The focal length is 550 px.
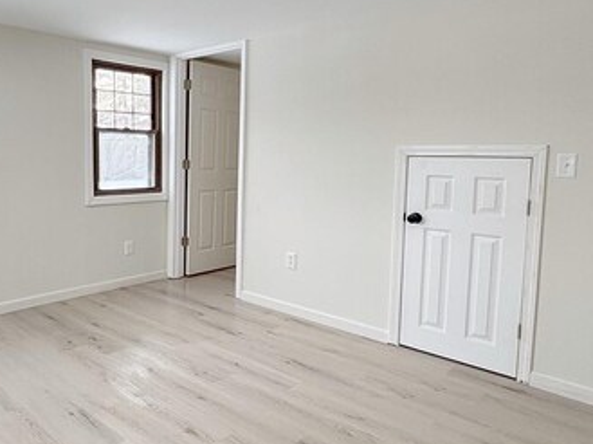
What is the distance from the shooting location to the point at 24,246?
4.13 m

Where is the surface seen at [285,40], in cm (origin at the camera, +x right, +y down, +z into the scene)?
(-11, -135, 429)

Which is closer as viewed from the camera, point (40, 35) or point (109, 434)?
point (109, 434)

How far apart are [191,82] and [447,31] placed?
2.61 metres

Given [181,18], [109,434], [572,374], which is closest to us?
[109,434]

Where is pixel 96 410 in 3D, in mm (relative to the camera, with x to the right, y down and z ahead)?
(-981, 921, 2545)

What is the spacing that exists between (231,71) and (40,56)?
205cm

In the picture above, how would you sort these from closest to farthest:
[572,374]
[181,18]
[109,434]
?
[109,434], [572,374], [181,18]

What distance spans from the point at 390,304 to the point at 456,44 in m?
1.64

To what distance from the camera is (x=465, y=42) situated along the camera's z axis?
11.2ft

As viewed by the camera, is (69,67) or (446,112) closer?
(446,112)

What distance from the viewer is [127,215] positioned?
4.95 meters

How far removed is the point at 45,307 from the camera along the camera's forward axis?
421 centimetres

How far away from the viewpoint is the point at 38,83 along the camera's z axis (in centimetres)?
415

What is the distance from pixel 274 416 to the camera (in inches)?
104

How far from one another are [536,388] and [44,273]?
357cm

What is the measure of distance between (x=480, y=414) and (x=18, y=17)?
148 inches

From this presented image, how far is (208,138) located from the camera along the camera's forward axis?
553 cm

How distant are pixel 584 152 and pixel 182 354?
246 centimetres

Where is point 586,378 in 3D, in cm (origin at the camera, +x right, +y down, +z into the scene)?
(147, 82, 306)

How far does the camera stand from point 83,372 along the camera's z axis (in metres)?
2.98

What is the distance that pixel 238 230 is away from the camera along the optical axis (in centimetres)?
467

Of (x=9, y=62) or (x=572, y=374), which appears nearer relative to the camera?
(x=572, y=374)
